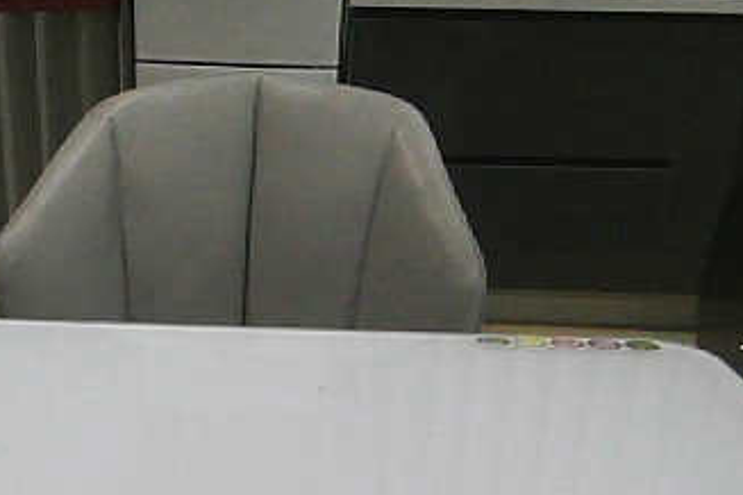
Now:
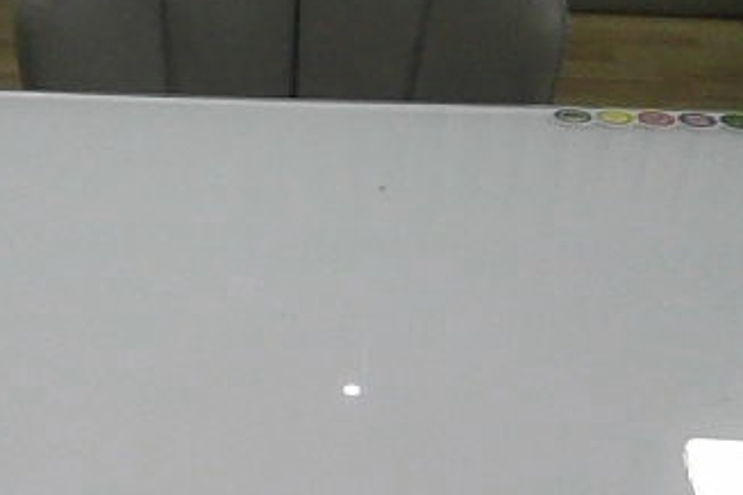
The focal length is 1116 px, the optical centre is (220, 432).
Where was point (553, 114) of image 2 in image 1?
[475, 340]
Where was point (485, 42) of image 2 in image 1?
[414, 294]
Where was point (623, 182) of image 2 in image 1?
[540, 390]
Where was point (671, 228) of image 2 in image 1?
[585, 424]
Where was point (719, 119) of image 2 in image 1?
[624, 343]
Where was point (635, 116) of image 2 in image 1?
[548, 342]
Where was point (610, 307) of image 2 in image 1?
[532, 481]
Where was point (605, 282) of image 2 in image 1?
[527, 463]
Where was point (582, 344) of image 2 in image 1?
out of view
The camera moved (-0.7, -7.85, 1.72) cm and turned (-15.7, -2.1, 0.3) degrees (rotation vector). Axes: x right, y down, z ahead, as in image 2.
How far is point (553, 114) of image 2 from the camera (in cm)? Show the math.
Same point in image 1: (475, 340)
Lens distortion: small
Without the rotation = (475, 340) rotated by (15.7, 2.1, -0.3) degrees = (535, 13)
Shift in y = 13 - 114 = -101 px
Pixels from centre = 13 - 432 = -419 px
Depth = (focal length * move down - pixels from centre * move ahead) / shift = (1116 * (-7.85) - (-419) * 1.72) / (-101) = (-8760.6 - (-720.68)) / (-101) = -8039.92 / (-101) = 79.6 cm
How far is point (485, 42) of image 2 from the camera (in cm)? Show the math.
Same point in image 1: (414, 294)
Lens distortion: small
Without the rotation = (414, 294) rotated by (15.7, 2.1, -0.3) degrees = (472, -40)
Shift in y = -40 - 42 = -82 px
Pixels from centre = -40 - 432 = -472 px
Depth = (focal length * move down - pixels from centre * move ahead) / shift = (1116 * (-7.85) - (-472) * 1.72) / (-82) = (-8760.6 - (-811.84)) / (-82) = -7948.76 / (-82) = 96.9 cm
